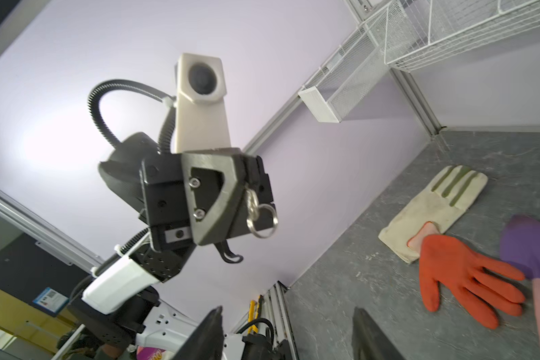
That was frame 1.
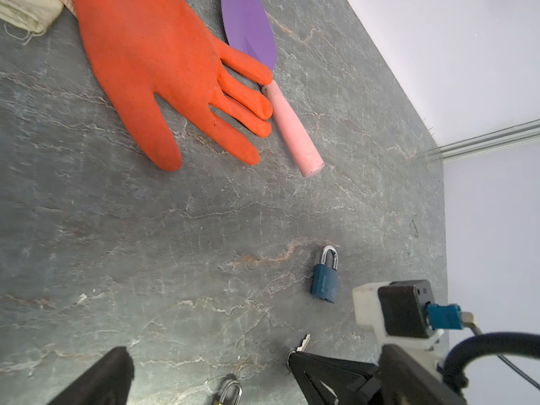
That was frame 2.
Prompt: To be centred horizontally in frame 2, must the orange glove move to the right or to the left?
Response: right

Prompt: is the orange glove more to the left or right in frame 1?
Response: right

